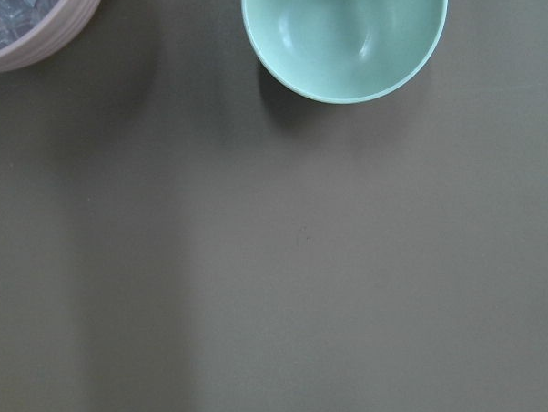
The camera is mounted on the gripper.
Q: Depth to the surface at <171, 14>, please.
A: It's 330 mm away.
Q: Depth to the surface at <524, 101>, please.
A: It's 337 mm away.
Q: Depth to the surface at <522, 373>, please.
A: It's 355 mm away.
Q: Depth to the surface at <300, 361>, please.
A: It's 353 mm away.
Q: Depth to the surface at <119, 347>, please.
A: It's 350 mm away.
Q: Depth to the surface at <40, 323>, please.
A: It's 348 mm away.
